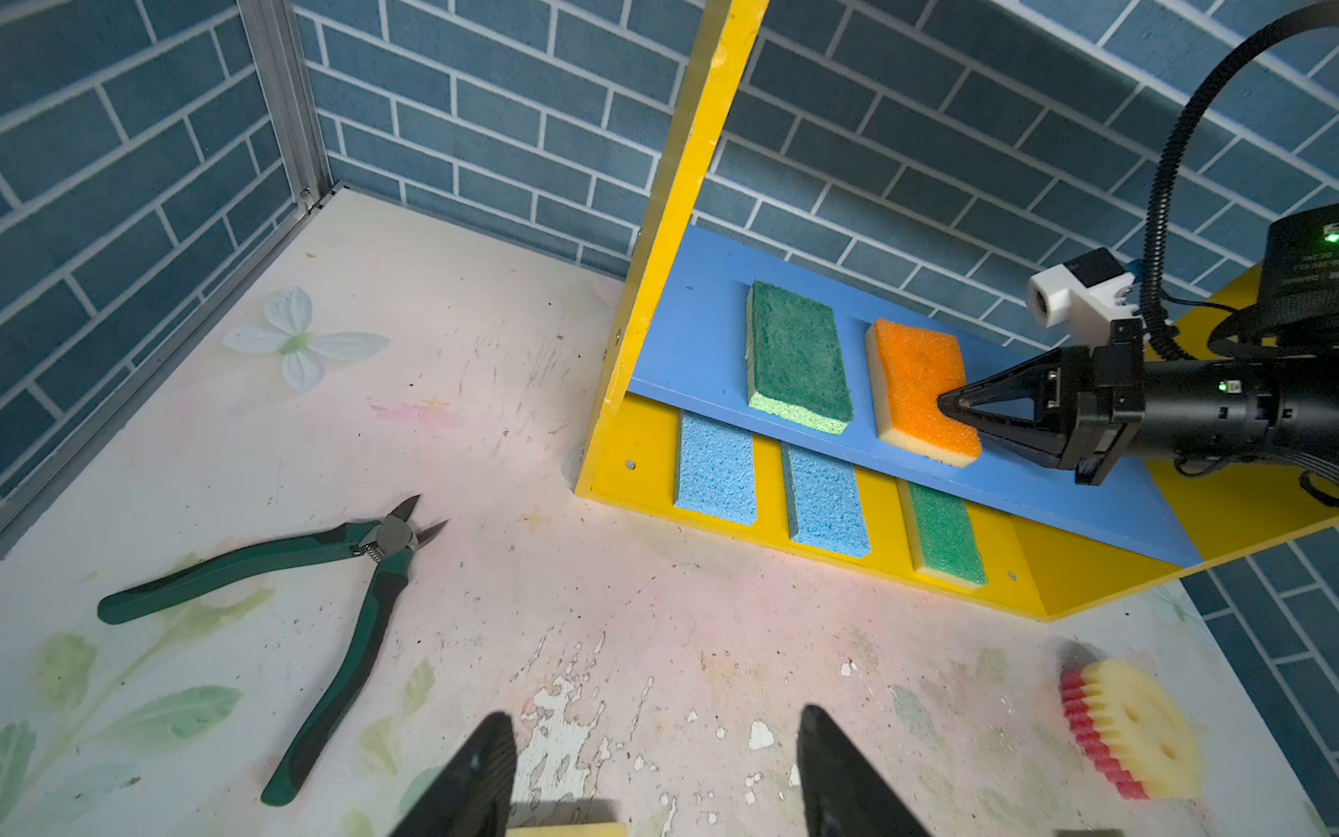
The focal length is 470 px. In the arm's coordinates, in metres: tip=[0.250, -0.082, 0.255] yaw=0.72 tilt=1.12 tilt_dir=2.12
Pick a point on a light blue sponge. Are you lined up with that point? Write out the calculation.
Light blue sponge: at (825, 510)
Spot straight below the gripper: (511, 796)
Offset right in the picture: about 0.255 m
Offset up in the picture: about 0.211 m
Picture right, in the arm's axes = (cos(yaw), sin(yaw)) = (cos(0.72), sin(0.72)) = (0.752, 0.659)
Picture up, in the arm's axes = (-sin(yaw), cos(yaw)) = (-0.659, 0.752)
Move = offset right * picture right + offset up * picture up = 0.255 * (0.752, 0.659) + 0.211 * (-0.659, 0.752) = (0.053, 0.327) m
Target = tip + move = (0.250, -0.082) + (0.053, 0.327) = (0.303, 0.245) m
Length of the move = sqrt(0.053^2 + 0.327^2) = 0.331 m
Lined up (within 0.02 m)? 0.331 >= 0.02, so no
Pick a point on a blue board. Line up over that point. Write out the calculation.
Blue board: at (690, 373)
Spot straight below the gripper: (511, 796)
Offset right in the picture: about 0.067 m
Offset up in the picture: about 0.215 m
Picture right, in the arm's axes = (cos(yaw), sin(yaw)) = (cos(0.72), sin(0.72)) = (0.752, 0.659)
Picture up, in the arm's axes = (-sin(yaw), cos(yaw)) = (-0.659, 0.752)
Move = offset right * picture right + offset up * picture up = 0.067 * (0.752, 0.659) + 0.215 * (-0.659, 0.752) = (-0.091, 0.206) m
Target = tip + move = (0.250, -0.082) + (-0.091, 0.206) = (0.159, 0.124) m
Length of the move = sqrt((-0.091)^2 + 0.206^2) = 0.225 m
Lined up before moving (within 0.02 m)? 0.225 >= 0.02, so no
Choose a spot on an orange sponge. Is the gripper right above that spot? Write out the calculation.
Orange sponge: at (918, 370)
Spot straight below the gripper: (511, 796)
Offset right in the picture: about 0.249 m
Offset up in the picture: about 0.247 m
Picture right, in the arm's axes = (cos(yaw), sin(yaw)) = (cos(0.72), sin(0.72)) = (0.752, 0.659)
Picture up, in the arm's axes = (-sin(yaw), cos(yaw)) = (-0.659, 0.752)
Move = offset right * picture right + offset up * picture up = 0.249 * (0.752, 0.659) + 0.247 * (-0.659, 0.752) = (0.024, 0.350) m
Target = tip + move = (0.250, -0.082) + (0.024, 0.350) = (0.274, 0.268) m
Length of the move = sqrt(0.024^2 + 0.350^2) = 0.351 m
Lined up (within 0.02 m)? 0.351 >= 0.02, so no
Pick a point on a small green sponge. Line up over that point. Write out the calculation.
Small green sponge: at (797, 373)
Spot straight below the gripper: (511, 796)
Offset right in the picture: about 0.138 m
Offset up in the picture: about 0.217 m
Picture right, in the arm's axes = (cos(yaw), sin(yaw)) = (cos(0.72), sin(0.72)) = (0.752, 0.659)
Picture up, in the arm's axes = (-sin(yaw), cos(yaw)) = (-0.659, 0.752)
Move = offset right * picture right + offset up * picture up = 0.138 * (0.752, 0.659) + 0.217 * (-0.659, 0.752) = (-0.039, 0.254) m
Target = tip + move = (0.250, -0.082) + (-0.039, 0.254) = (0.211, 0.172) m
Length of the move = sqrt((-0.039)^2 + 0.254^2) = 0.257 m
Lined up before moving (within 0.02 m)? 0.257 >= 0.02, so no
